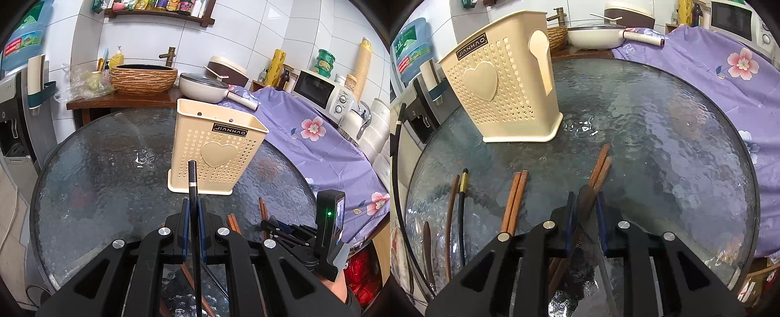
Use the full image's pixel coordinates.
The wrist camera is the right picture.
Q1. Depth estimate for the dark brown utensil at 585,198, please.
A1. 5.3 in

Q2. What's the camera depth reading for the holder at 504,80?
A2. 4.9 in

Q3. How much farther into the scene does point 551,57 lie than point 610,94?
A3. 11.0 in

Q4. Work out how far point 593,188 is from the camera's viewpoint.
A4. 5.5 in

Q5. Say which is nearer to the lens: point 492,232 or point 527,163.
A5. Point 492,232

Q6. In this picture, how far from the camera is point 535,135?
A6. 7.4 in

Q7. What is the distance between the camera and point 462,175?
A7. 6.2 in

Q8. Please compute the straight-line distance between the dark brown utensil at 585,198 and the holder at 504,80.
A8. 5.6 in

